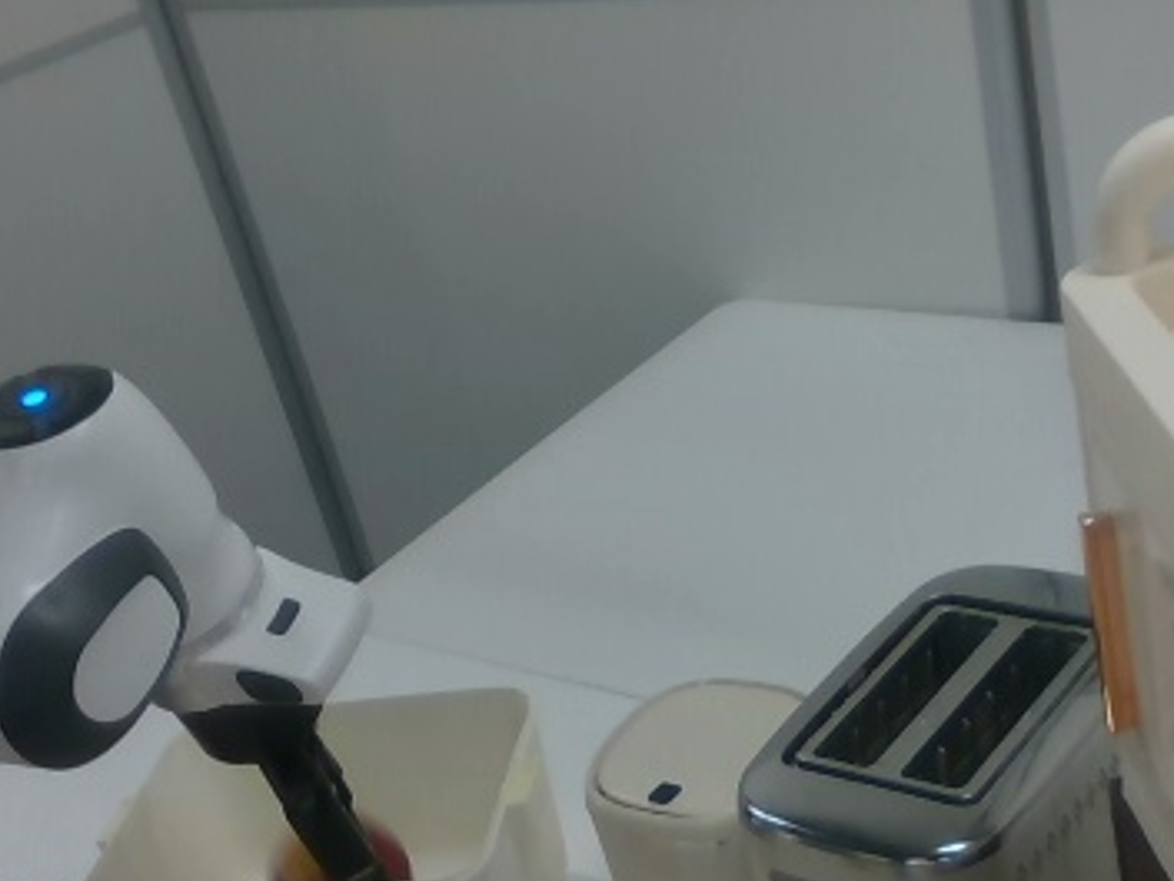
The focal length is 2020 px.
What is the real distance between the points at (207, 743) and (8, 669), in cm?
19.0
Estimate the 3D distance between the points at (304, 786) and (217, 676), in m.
0.094
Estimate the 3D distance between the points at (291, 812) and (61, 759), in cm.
16.6
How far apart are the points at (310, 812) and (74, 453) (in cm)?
24.3
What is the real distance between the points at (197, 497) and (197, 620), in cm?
6.1
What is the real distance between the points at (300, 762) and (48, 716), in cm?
20.1
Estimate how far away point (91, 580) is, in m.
0.883
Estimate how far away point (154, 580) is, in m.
0.907
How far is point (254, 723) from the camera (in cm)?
102.9
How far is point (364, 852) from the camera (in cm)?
107.0
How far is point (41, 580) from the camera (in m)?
0.875
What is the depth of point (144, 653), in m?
0.906
